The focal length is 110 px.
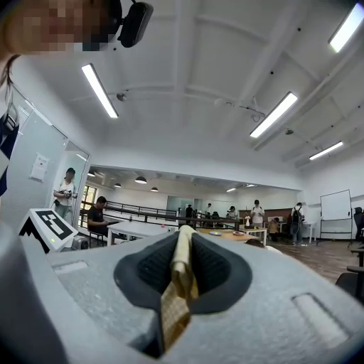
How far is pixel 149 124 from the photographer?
338.7cm

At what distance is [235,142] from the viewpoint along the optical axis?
3.66m

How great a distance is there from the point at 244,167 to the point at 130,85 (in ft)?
14.02

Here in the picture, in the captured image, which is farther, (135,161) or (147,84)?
(135,161)

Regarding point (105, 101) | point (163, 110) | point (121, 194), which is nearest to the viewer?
point (105, 101)

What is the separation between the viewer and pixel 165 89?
86.32 inches

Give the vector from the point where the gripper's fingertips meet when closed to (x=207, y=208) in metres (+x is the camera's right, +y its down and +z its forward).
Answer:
(1.355, 1.382, 5.483)

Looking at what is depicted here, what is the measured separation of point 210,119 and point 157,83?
5.970 ft

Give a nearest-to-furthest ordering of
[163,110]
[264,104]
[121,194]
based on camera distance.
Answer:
1. [264,104]
2. [163,110]
3. [121,194]

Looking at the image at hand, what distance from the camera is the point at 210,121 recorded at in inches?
120.64

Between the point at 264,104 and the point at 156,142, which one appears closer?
the point at 264,104

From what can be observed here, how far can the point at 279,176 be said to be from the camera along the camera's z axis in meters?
3.54

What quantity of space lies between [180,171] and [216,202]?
3.43 metres

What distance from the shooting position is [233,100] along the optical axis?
2.25m

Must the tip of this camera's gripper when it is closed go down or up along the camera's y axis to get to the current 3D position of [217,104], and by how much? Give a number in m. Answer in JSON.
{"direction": "up", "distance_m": 1.427}

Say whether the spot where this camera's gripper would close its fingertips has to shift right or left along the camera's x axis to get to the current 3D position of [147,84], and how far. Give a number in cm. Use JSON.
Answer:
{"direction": "left", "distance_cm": 85.9}

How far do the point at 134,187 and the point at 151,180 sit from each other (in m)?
1.02

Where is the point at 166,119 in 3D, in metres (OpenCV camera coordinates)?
(-0.519, -2.031, 3.147)

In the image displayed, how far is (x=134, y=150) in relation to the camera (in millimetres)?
3235

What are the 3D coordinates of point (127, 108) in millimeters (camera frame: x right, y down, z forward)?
(-1684, -2263, 2713)

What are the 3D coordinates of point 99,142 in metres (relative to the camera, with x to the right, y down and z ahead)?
(-2.931, -1.417, 3.150)

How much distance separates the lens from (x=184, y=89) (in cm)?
219.2

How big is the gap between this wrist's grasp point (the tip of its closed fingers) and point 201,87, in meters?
3.13

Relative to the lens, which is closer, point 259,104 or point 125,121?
point 259,104

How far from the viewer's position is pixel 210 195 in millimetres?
5709

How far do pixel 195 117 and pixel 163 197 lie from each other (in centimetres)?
404.4

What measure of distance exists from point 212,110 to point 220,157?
151.5 cm
